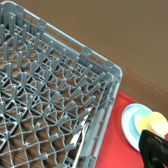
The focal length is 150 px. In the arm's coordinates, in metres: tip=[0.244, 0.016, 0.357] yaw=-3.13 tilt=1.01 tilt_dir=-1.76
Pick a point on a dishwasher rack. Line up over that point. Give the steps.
Dishwasher rack: at (34, 84)
Where the gripper would land: (23, 162)
Offset right in the picture ≈ 0.003 m
Offset up in the picture ≈ 0.238 m
Picture right, in the arm's axes = (cos(yaw), sin(yaw)) = (cos(-3.13), sin(-3.13)) = (-1.000, -0.012)
Picture up, in the arm's axes = (-sin(yaw), cos(yaw)) = (0.012, -1.000)
Move = offset right · picture right + offset up · picture up = 0.003 · (-1.000, -0.012) + 0.238 · (0.012, -1.000) = (0.000, -0.238) m
Target = tip + move = (0.244, 0.016) + (0.000, -0.238) = (0.244, -0.222) m
Distance to move = √(0.000² + (-0.238)²) = 0.238 m
Lined up before the move (within 0.02 m)? 0.238 ≥ 0.02, so no
